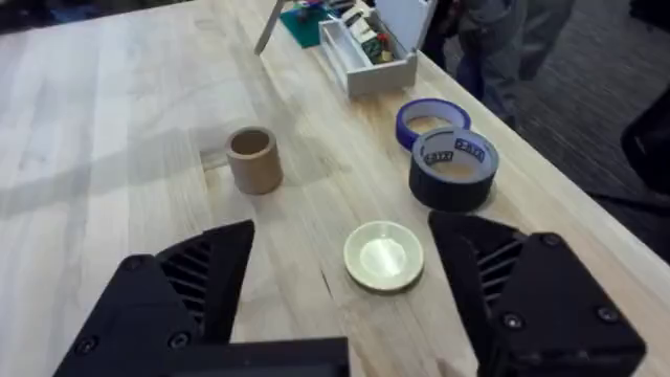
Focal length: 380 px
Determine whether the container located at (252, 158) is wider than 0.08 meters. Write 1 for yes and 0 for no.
0
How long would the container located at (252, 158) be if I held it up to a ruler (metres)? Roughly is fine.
Around 0.08 meters long.
